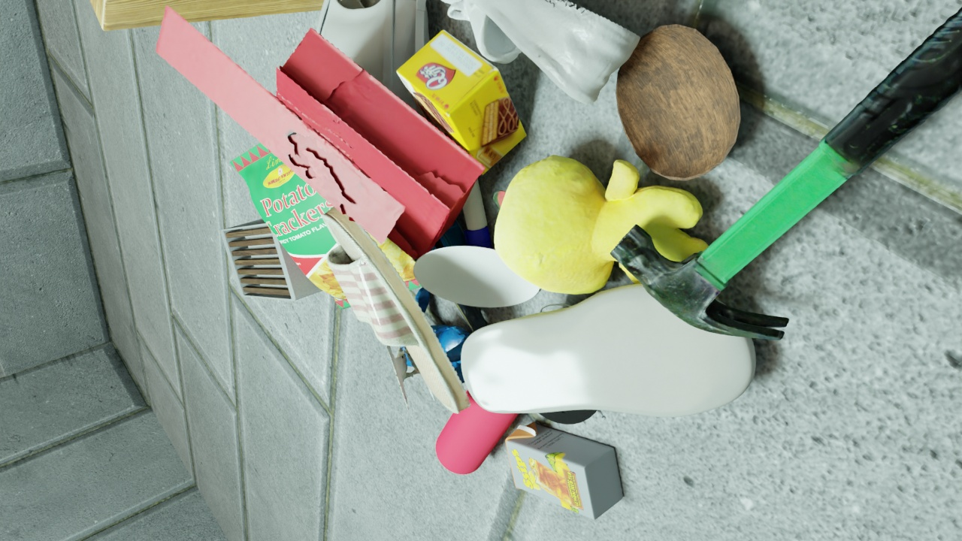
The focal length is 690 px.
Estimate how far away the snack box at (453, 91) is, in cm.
65.3
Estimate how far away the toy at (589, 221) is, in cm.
59.8
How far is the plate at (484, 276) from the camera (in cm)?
72.7
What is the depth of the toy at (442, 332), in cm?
86.2
